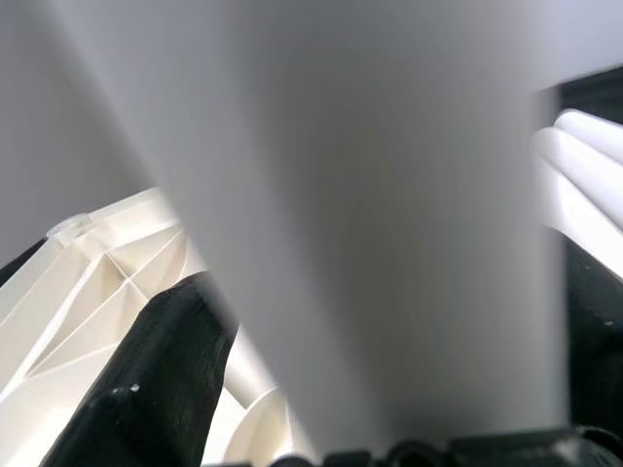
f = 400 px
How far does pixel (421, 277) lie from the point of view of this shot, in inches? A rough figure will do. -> Around 3 in.
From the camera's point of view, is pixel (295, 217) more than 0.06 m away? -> Yes.
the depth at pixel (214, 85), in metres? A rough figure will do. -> Around 0.06 m.
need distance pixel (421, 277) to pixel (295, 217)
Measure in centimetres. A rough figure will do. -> Around 3 cm.
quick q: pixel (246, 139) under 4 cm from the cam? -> No.
